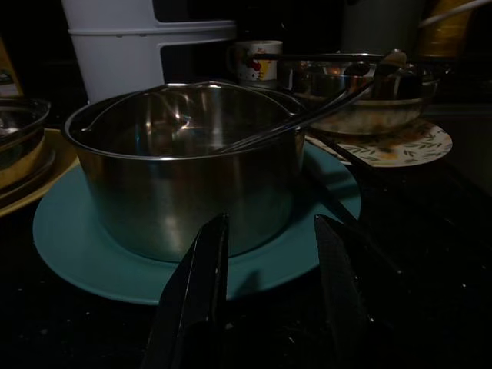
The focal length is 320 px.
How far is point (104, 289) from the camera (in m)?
0.139
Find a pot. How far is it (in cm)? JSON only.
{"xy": [157, 182], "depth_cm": 14.8}
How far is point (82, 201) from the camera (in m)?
0.208
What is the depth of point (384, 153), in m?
0.307
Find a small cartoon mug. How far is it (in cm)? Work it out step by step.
Location: (248, 69)
Edge pixels: (255, 41), (255, 80)
Size in pixels = 80 - 41 = 39 px
Physical size ≈ 6.1 cm
Distance from the camera = focal length * physical size / size in pixels = 320 * 6.1 / 39 = 50.1 cm
